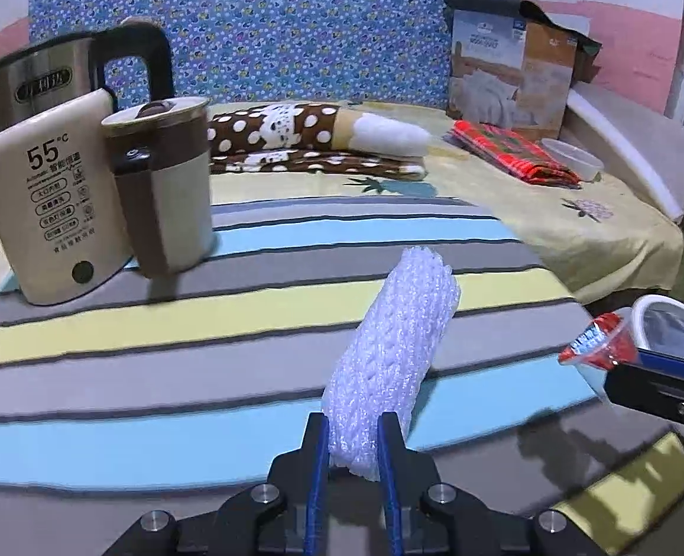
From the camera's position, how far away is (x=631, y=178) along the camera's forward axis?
3.060 ft

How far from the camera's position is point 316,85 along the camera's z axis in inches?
49.63

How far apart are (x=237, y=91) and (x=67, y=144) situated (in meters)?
1.162

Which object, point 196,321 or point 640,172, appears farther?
point 640,172

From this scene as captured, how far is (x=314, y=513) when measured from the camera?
0.224 feet

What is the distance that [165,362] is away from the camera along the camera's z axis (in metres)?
0.210

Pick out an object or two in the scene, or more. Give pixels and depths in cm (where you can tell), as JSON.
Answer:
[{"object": "dotted roll", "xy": [300, 133], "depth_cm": 67.5}, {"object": "white foam net sleeve", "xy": [394, 343]}, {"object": "steel kettle", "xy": [35, 86]}, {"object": "brown-and-cream mug", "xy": [164, 186], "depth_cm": 22.8}, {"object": "box", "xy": [513, 68], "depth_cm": 98.9}, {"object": "striped table", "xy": [123, 387], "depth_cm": 19.1}]

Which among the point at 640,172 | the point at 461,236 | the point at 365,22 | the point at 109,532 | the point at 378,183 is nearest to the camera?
the point at 109,532

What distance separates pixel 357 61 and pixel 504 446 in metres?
1.424

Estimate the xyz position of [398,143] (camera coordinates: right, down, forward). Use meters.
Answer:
(0.108, -0.268, 0.680)

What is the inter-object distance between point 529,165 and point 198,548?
94.5cm

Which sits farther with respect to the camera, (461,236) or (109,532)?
(461,236)

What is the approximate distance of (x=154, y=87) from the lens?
0.920 feet

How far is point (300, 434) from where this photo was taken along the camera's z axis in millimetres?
179

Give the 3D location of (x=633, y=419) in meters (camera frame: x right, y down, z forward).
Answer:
(0.213, 0.095, 0.187)

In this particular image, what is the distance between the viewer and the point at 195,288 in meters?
0.272

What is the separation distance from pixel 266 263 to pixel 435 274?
6.86 inches

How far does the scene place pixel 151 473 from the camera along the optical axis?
150 mm
